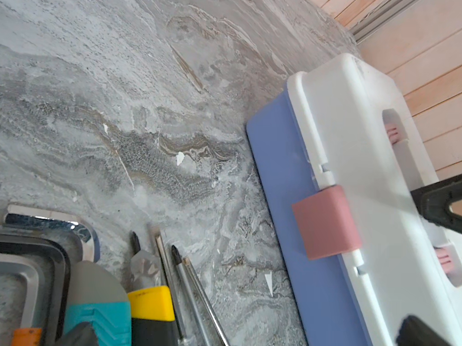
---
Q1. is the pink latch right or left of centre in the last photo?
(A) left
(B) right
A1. (B)

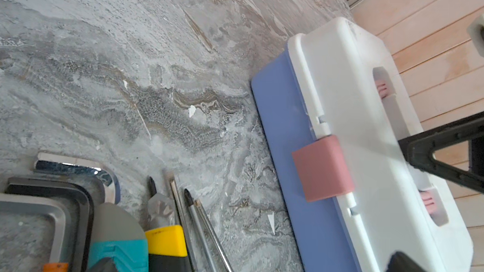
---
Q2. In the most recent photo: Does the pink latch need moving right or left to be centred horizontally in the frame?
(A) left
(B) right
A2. (A)

